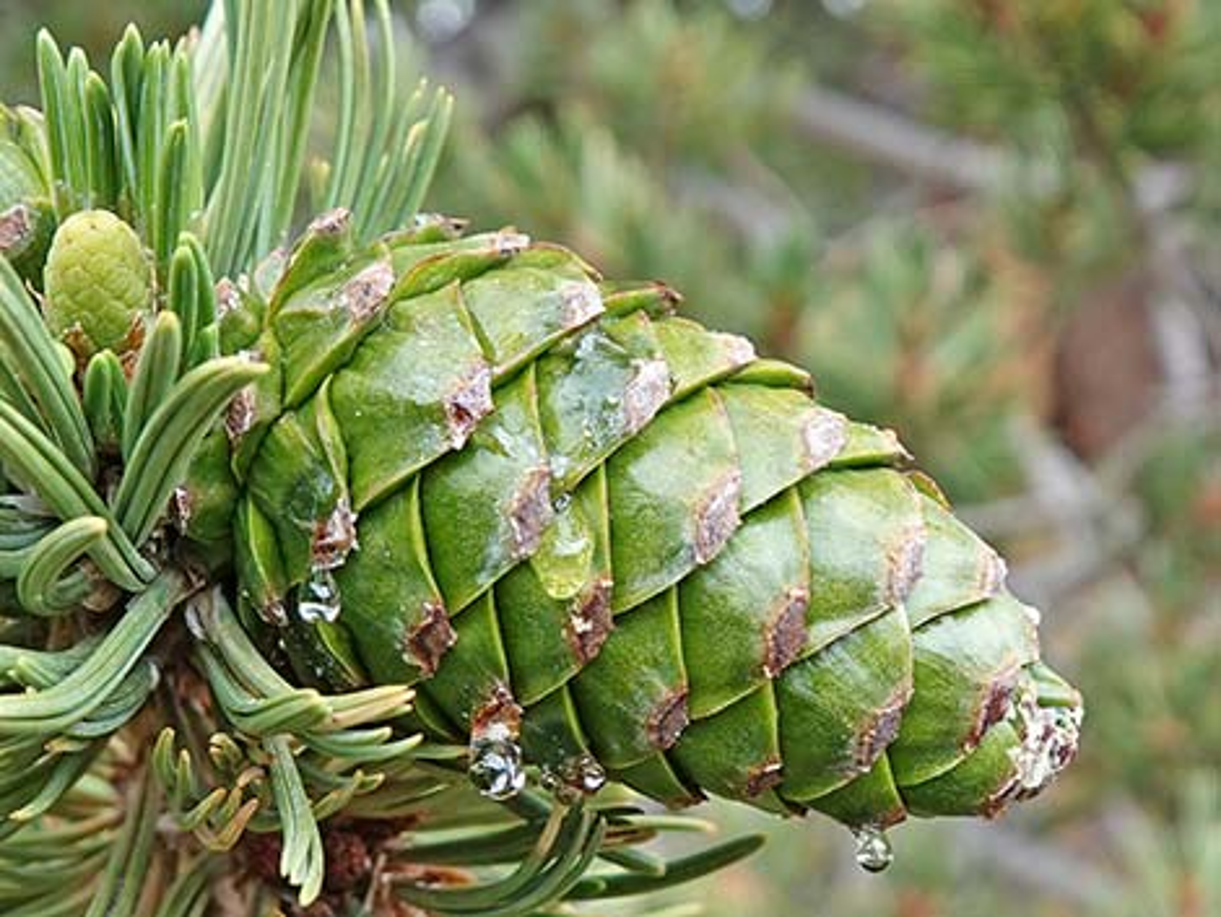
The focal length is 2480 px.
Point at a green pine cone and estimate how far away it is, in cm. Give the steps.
Position in the image: (614, 541)
Opposite edges: (224, 339), (1066, 752)
Apparent size = sqrt((1066 - 224)^2 + (752 - 339)^2) = 938 px
Real size: about 8.7 cm
Distance from the camera = focal length * real size / apparent size = 2480 * 8.7 / 938 = 23.0 cm
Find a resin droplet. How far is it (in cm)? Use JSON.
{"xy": [497, 765], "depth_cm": 22.7}
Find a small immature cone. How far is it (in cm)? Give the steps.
Position in the image: (97, 284)
Opposite edges: (97, 211), (97, 349)
Apparent size = 349 - 211 = 138 px
Real size: about 1.3 cm
Distance from the camera = focal length * real size / apparent size = 2480 * 1.3 / 138 = 23.4 cm
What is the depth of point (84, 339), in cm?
23.3
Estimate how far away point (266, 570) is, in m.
0.23
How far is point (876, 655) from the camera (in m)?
0.23
